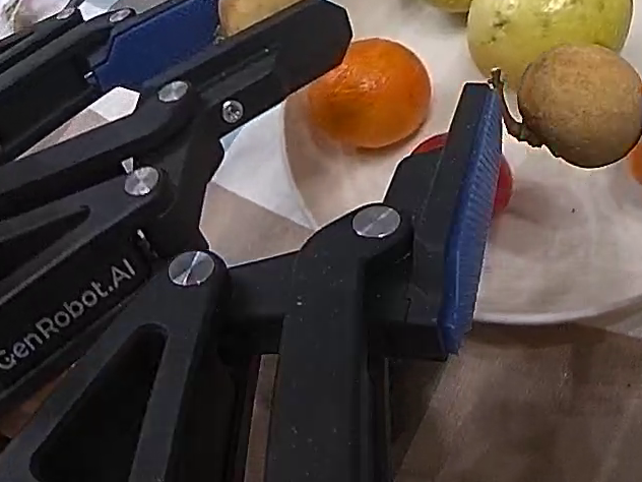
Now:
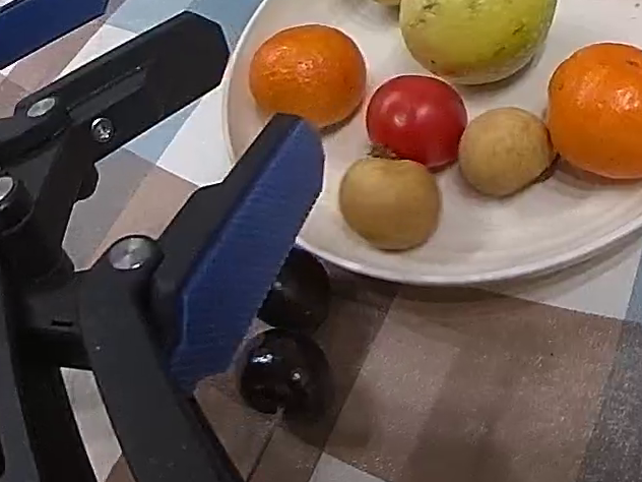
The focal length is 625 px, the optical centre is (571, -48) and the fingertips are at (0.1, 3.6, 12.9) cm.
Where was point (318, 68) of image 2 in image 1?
[381, 88]
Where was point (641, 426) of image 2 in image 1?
out of view
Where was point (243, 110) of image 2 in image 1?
[304, 132]
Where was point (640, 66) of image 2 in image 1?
out of view
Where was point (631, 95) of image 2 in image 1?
out of view
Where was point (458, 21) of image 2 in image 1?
[531, 39]
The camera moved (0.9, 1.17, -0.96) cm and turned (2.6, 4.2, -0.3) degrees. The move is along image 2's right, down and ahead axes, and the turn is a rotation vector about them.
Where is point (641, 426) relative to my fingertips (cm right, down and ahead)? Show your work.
Same point in image 1: out of view, so can't triangulate
Depth ≈ 11.0 cm
Right of the camera ≈ 1.6 cm
Down from the camera ≈ 10.7 cm
Offset = (right, down, depth) − fingertips = (1.6, 10.7, 11.0) − (0.1, 3.6, 12.9) = (1.5, 7.1, -1.9) cm
Between the fingers? no
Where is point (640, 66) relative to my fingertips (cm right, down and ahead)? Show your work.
Same point in image 1: out of view, so can't triangulate
Depth ≈ 15.9 cm
Right of the camera = (x − centre x) × depth / focal length = (640 − 571) × 15.9 / 625 = 1.8 cm
Down from the camera = (y − centre y) × depth / focal length = (66 − (-48)) × 15.9 / 625 = 2.9 cm
Offset = (right, down, depth) − fingertips = (1.8, 2.9, 15.9) − (0.1, 3.6, 12.9) = (1.7, -0.7, 3.0) cm
Between the fingers? no
